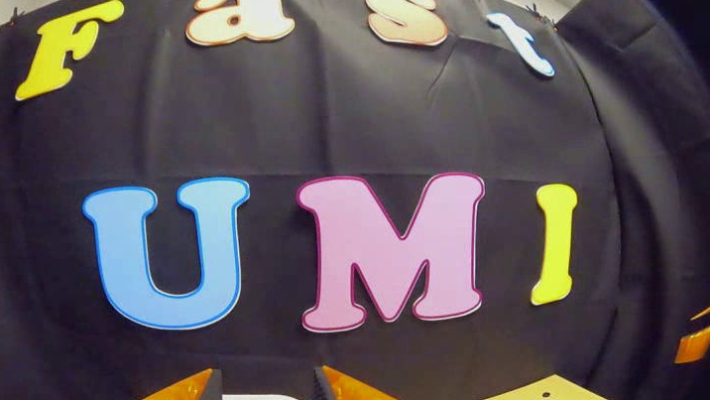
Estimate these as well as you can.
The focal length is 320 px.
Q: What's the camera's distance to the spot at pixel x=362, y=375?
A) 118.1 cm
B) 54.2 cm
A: B)
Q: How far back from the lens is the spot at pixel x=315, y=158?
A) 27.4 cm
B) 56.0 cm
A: B)
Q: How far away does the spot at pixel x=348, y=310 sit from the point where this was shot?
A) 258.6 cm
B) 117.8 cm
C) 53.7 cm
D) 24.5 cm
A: C)
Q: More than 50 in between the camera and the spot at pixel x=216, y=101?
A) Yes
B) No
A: B)
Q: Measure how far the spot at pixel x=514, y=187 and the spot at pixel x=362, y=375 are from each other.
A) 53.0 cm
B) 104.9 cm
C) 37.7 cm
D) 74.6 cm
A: A)
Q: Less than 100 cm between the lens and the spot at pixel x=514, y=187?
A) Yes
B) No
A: A)
